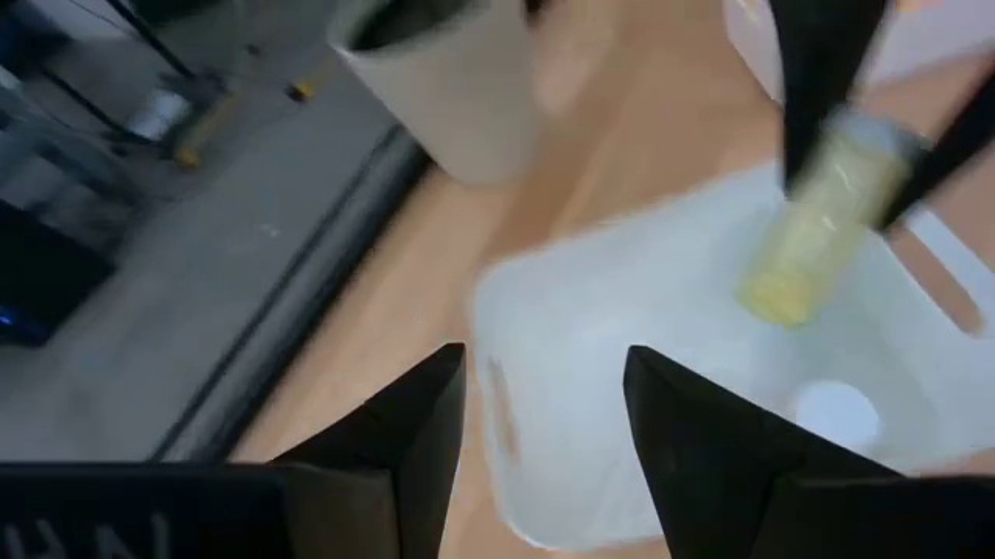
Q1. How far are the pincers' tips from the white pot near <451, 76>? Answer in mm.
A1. About 267 millimetres straight-line.

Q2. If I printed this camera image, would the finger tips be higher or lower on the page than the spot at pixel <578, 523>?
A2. In the camera image, the finger tips appear higher than the spot at pixel <578, 523>.

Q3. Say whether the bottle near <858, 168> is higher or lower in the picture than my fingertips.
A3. In the picture, the bottle near <858, 168> appears higher than the fingertips.

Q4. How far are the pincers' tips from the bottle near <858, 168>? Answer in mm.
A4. About 109 millimetres straight-line.

